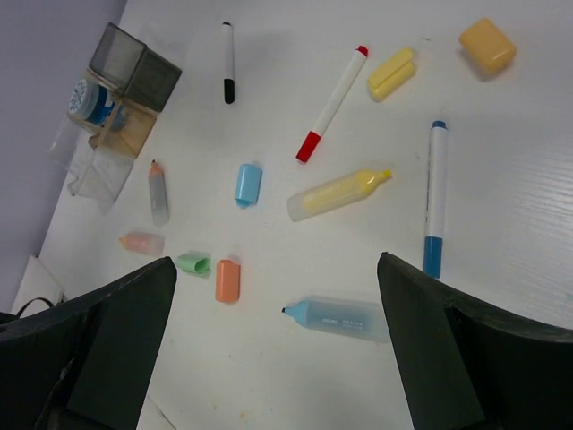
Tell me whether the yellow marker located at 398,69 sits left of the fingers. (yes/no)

no

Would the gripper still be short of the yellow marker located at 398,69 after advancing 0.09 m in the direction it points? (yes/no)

yes

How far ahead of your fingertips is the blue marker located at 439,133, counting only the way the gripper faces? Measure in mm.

~144 mm

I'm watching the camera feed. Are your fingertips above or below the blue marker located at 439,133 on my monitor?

below

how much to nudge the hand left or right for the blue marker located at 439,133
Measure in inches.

4.8 in to the right

